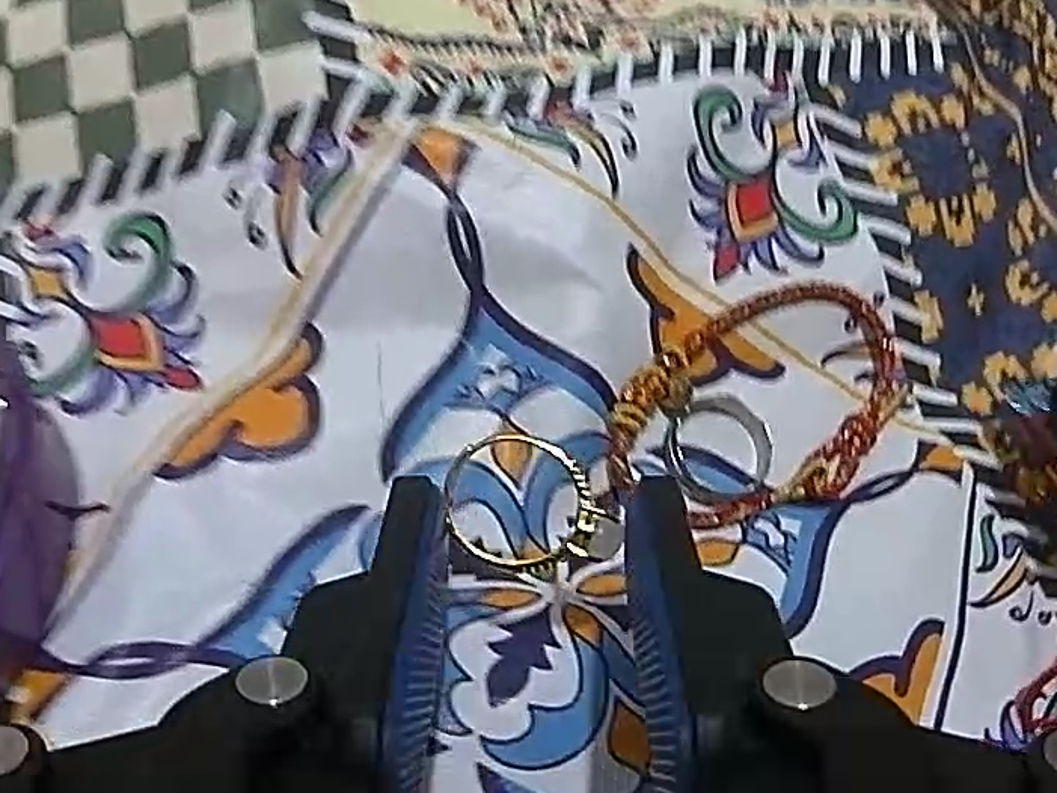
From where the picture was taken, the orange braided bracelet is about 18.1 centimeters away.
